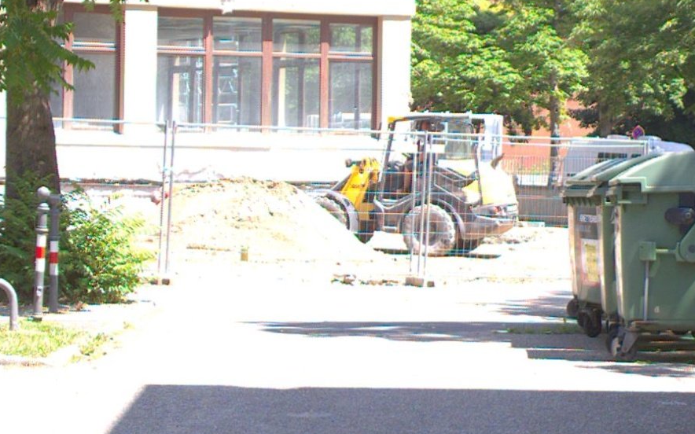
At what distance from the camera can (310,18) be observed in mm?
56437

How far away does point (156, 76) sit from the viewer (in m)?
53.9

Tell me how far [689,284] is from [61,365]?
171 inches

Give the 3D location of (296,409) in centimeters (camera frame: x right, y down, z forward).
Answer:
(-28, 104, 1471)

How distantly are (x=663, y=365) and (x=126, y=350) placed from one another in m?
3.75

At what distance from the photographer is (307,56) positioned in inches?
2200

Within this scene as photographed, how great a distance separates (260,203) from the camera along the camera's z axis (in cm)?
4469

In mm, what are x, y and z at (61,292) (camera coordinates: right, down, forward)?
(-2605, 684, 24582)

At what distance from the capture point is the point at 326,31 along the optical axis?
199 feet

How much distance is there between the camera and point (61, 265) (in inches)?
855

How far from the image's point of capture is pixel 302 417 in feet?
47.4

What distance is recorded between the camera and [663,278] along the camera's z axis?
60.5 feet

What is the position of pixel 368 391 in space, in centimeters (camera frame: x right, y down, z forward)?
(12, 102, 1592)

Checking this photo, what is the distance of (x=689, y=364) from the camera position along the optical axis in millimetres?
18492
